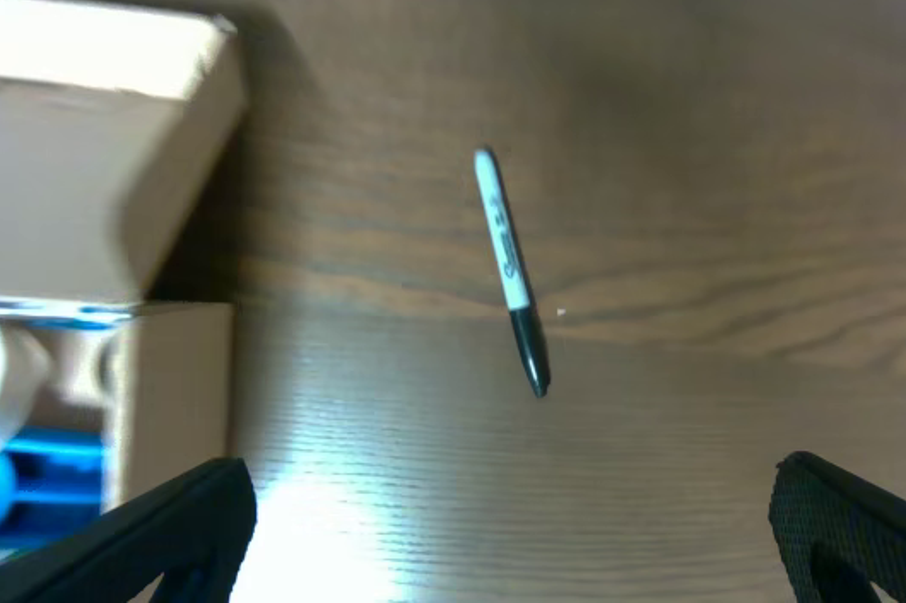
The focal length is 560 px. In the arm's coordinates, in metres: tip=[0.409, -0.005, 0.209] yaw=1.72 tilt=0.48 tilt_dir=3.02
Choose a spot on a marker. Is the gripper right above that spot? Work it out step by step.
Marker: pixel (517, 294)
Where the gripper would land: (454, 367)
Error right in the picture ≈ 0.034 m
Error up in the picture ≈ 0.040 m
Picture right, in the arm's axes = (cos(yaw), sin(yaw)) = (cos(1.72), sin(1.72)) = (-0.149, 0.989)
Picture up, in the arm's axes = (-sin(yaw), cos(yaw)) = (-0.989, -0.149)
Move = error right × picture right + error up × picture up = 0.034 × (-0.149, 0.989) + 0.040 × (-0.989, -0.149) = (-0.045, 0.028) m
Goal = tip + move = (0.409, -0.005) + (-0.045, 0.028) = (0.364, 0.023) m
Distance to move = √((-0.045)² + 0.028²) = 0.053 m
Lined up (within 0.02 m)? 0.053 ≥ 0.02, so no
